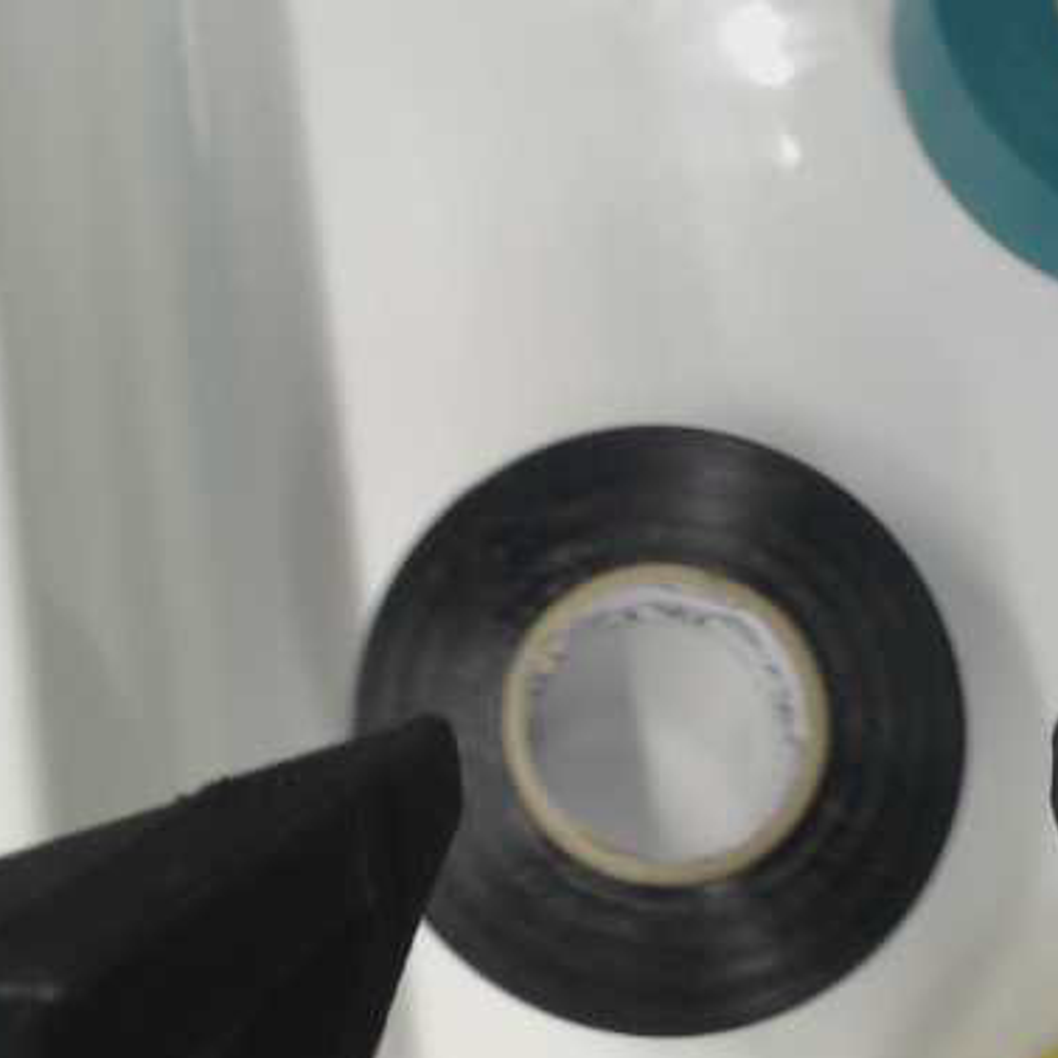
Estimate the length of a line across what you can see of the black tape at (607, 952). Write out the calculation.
Real size ≈ 7.0 cm
Edge pixels: (567, 443), (773, 1013)
Size in the image = √((773 − 567)² + (1013 − 443)²) = 606 px
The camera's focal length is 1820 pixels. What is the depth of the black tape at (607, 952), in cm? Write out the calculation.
Distance from the camera = focal length × real size / size in the image = 1820 × 7.0 / 606 = 21.0 cm
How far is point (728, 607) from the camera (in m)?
0.216
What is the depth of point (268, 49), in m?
0.237
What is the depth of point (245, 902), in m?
0.109
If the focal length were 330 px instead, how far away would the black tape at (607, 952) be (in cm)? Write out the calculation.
Distance from the camera = focal length × real size / size in the image = 330 × 7.0 / 606 = 3.8 cm
